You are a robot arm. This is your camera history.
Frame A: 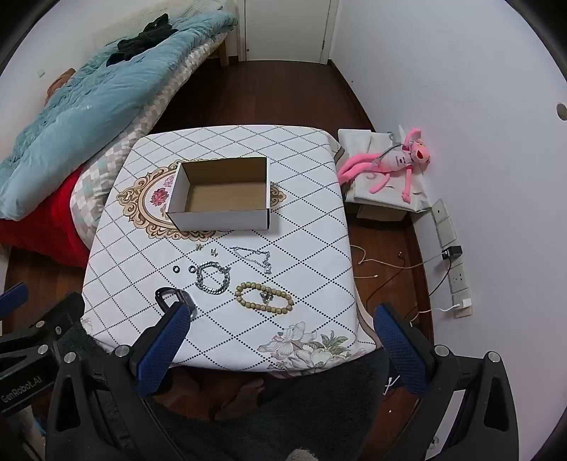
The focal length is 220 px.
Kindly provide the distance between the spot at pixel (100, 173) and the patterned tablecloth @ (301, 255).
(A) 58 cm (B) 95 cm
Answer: (A) 58 cm
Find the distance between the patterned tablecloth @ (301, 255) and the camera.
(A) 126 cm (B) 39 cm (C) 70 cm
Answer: (B) 39 cm
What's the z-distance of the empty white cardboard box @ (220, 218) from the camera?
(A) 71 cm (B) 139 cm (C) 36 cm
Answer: (C) 36 cm
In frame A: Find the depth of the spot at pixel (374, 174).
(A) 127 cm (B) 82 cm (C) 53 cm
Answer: (B) 82 cm
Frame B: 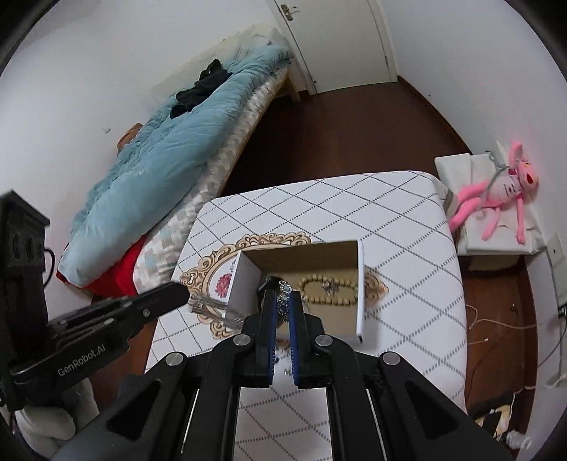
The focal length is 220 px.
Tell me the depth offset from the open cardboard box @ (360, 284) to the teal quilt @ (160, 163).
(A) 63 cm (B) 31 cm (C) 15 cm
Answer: (B) 31 cm
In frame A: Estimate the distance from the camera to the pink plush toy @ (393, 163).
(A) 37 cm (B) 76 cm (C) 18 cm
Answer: (B) 76 cm
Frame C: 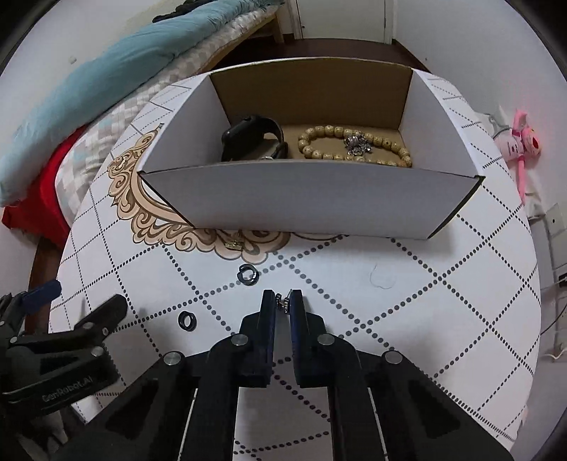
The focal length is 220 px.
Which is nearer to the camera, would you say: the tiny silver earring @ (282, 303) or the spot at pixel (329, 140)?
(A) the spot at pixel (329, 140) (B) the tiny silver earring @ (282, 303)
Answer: (B) the tiny silver earring @ (282, 303)
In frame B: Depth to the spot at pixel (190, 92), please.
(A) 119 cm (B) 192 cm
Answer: (A) 119 cm
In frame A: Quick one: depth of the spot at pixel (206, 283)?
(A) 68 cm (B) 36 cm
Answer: (B) 36 cm
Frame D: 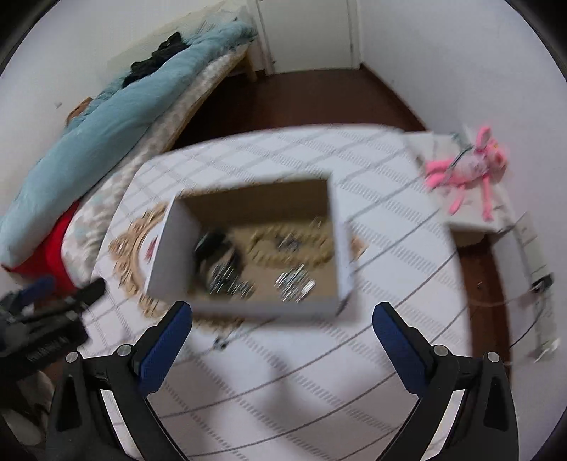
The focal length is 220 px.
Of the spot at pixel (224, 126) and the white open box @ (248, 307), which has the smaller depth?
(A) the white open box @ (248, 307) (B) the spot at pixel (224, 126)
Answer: (A) the white open box @ (248, 307)
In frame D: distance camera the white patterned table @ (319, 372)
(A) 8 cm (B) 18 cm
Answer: (B) 18 cm
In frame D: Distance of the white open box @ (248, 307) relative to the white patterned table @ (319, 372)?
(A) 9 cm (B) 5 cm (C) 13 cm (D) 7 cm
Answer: (A) 9 cm
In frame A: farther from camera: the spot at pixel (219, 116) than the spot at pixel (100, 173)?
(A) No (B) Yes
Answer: (B) Yes
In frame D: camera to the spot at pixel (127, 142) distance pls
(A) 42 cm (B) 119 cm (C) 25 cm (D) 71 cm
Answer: (A) 42 cm
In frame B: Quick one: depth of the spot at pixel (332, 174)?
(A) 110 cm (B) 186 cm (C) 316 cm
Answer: (A) 110 cm
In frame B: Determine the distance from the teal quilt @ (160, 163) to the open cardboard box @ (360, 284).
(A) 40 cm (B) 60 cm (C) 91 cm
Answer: (B) 60 cm
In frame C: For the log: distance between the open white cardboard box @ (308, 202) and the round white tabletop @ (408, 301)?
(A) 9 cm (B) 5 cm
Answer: (A) 9 cm
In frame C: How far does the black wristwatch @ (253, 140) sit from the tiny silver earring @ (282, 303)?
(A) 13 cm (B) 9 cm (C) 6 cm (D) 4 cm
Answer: (A) 13 cm
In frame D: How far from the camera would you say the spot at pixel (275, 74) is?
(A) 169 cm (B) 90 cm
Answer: (A) 169 cm
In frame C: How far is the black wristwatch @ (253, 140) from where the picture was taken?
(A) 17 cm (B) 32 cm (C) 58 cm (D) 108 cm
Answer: (A) 17 cm
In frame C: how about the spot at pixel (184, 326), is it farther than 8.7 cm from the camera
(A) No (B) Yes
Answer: (B) Yes
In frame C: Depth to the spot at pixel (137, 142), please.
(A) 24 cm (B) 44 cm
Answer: (A) 24 cm
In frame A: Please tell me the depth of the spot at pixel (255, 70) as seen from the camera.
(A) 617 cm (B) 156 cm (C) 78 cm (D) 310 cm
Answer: (B) 156 cm
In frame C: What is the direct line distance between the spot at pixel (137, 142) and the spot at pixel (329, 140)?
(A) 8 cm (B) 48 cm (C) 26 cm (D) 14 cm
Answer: (C) 26 cm
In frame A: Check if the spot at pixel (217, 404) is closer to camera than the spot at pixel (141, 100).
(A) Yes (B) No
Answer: (B) No
